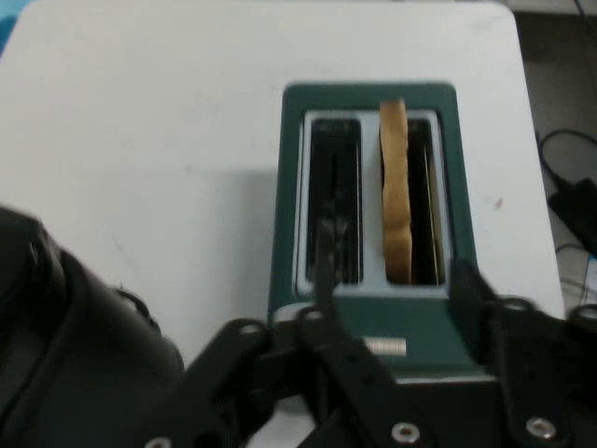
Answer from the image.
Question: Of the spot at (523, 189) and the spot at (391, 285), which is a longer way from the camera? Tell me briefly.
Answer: Looks like the spot at (523, 189).

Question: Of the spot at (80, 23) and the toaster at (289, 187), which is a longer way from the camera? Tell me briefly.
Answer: Looks like the spot at (80, 23).

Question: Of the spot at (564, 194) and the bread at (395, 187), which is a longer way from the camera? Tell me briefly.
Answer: Looks like the spot at (564, 194).

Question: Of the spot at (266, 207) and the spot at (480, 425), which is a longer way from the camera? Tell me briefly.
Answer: Looks like the spot at (266, 207).

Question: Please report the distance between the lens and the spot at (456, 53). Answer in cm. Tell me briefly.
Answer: Roughly 66.6 centimetres from the viewpoint.

